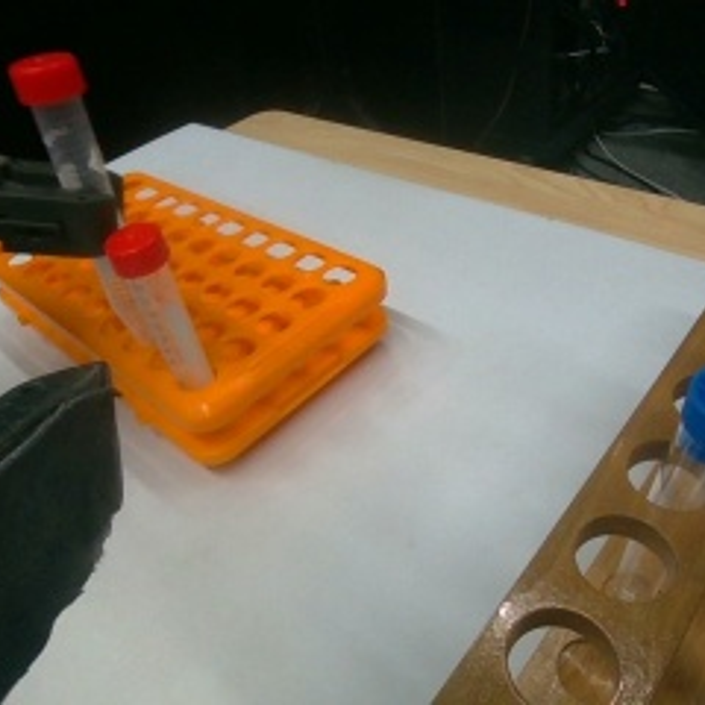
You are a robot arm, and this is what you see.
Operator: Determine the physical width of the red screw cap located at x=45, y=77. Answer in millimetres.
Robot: About 19 millimetres, judging by the image.
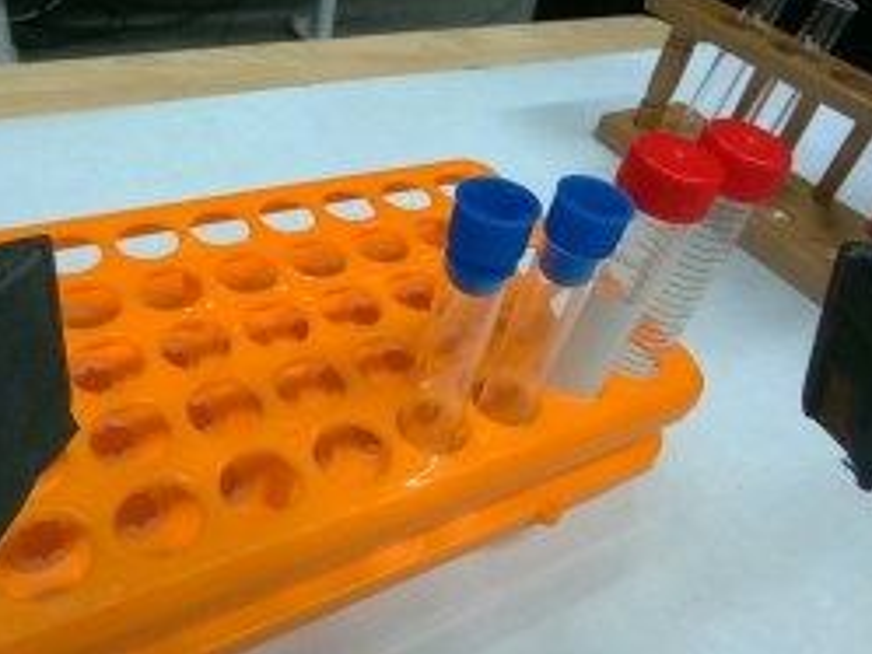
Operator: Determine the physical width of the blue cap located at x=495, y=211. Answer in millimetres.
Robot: About 14 millimetres, judging by the image.
